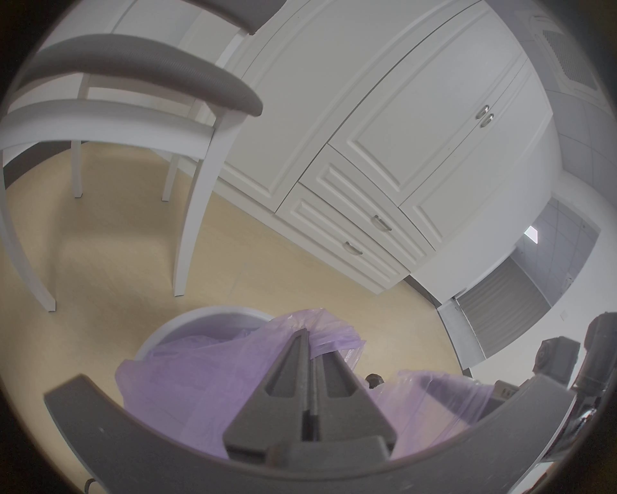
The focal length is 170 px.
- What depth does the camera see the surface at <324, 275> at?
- Relative to the camera, the surface at <324, 275> sits at a depth of 79.0 centimetres.
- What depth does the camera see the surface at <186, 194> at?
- Relative to the camera, the surface at <186, 194> sits at a depth of 56.5 centimetres.
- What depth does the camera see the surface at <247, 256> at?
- Relative to the camera, the surface at <247, 256> sits at a depth of 57.7 centimetres.
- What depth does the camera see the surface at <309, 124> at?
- Relative to the camera, the surface at <309, 124> sits at a depth of 50.6 centimetres.
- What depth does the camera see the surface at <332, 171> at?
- Relative to the camera, the surface at <332, 171> sits at a depth of 59.5 centimetres.
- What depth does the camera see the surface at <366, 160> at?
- Relative to the camera, the surface at <366, 160> sits at a depth of 56.2 centimetres.
